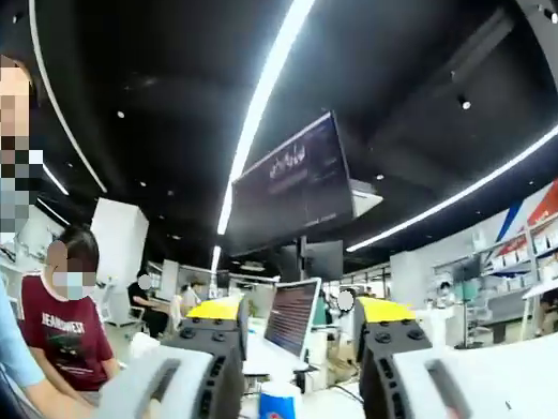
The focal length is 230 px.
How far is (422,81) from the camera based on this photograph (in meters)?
1.686

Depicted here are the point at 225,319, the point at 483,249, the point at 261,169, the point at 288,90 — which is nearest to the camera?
the point at 225,319

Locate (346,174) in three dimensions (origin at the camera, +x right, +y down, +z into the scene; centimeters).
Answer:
(17.9, -9.5, 58.1)

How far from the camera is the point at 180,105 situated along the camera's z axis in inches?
91.83

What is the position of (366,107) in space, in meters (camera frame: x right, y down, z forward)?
(0.942, -1.112, 2.159)

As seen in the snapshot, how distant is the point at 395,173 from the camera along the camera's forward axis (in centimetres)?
301.8

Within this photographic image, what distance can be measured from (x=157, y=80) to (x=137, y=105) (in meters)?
0.542

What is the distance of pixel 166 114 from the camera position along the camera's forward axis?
243.1 centimetres

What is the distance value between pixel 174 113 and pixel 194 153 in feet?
2.469

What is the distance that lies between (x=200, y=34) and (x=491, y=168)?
4.449 m

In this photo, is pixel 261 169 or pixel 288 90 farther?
pixel 288 90

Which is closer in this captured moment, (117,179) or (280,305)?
(280,305)

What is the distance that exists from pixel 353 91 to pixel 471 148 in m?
2.002

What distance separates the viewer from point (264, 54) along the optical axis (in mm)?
1765

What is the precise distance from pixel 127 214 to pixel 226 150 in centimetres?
291.9

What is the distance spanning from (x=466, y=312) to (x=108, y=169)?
6694 millimetres

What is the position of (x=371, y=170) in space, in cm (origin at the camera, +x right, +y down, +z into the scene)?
(132.7, -55.8, 305.6)

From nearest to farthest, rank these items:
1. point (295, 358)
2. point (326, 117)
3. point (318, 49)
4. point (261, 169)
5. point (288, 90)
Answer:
point (295, 358) → point (326, 117) → point (261, 169) → point (318, 49) → point (288, 90)

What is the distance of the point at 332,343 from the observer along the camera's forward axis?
209.4cm

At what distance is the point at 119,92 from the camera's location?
81.34 inches

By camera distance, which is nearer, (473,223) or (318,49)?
(318,49)

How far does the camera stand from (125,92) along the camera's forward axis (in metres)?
2.080

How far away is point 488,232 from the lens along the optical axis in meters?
3.331
